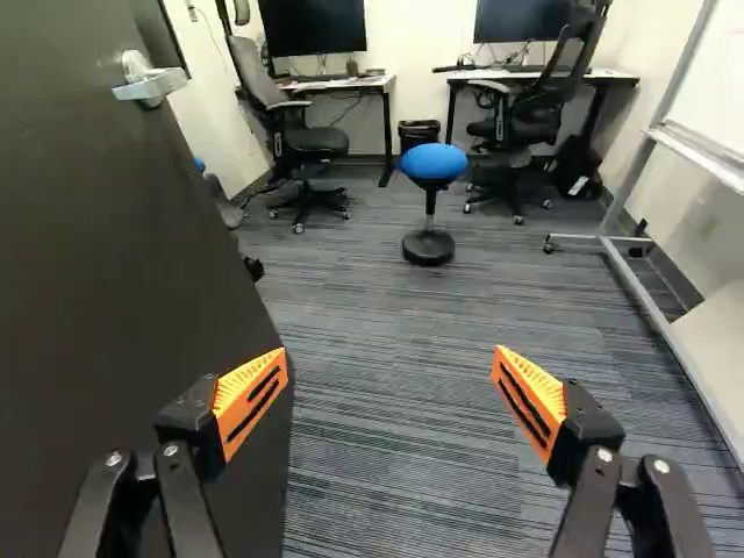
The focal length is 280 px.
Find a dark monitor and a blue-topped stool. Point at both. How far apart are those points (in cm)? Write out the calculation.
Dark monitor: pixel (300, 28), depth ≈ 211.2 cm
Blue-topped stool: pixel (433, 165), depth ≈ 126.2 cm
Difference in the image plane ≈ 170.6 cm
Depth difference = 211.2 - 126.2 = 85.0 cm
Total distance = sqrt(difference in the image plane^2 + depth difference^2) = sqrt(170.6^2 + 85.0^2) = 190.6 cm
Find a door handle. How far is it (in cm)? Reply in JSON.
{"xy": [151, 84], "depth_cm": 37.4}
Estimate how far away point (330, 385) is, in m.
1.12
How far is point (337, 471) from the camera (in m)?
0.90
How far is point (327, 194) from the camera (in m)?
2.28
